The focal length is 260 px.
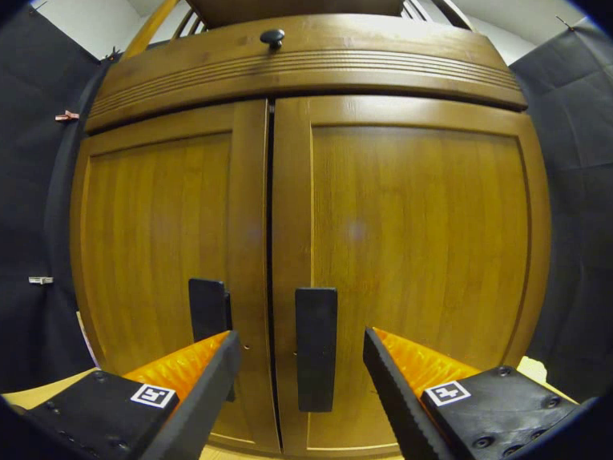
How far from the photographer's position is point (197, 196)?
209 mm

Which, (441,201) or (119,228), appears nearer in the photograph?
(441,201)

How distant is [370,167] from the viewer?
193 mm

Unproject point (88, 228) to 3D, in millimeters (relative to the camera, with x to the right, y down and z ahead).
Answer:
(-251, 3, 218)

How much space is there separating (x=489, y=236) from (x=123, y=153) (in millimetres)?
371

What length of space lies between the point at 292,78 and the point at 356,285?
215 mm

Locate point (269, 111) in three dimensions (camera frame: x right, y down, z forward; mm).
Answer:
(-33, -122, 209)

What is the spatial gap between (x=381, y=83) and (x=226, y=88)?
147mm

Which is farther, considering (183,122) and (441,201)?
(183,122)

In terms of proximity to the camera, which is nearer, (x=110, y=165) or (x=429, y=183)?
(x=429, y=183)

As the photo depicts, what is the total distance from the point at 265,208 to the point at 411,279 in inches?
5.32

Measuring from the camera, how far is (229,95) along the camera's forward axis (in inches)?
8.10

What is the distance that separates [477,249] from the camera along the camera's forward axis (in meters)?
0.18

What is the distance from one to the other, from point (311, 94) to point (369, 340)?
0.746ft

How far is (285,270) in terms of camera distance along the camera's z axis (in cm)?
20.2

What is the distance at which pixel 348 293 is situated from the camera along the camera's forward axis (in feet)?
0.65

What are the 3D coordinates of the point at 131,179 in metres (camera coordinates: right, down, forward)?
(-0.180, -0.056, 0.214)

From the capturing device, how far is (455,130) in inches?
7.19

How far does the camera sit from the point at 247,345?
211mm

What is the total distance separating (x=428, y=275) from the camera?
18.9 centimetres

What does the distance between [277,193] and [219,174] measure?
0.06m
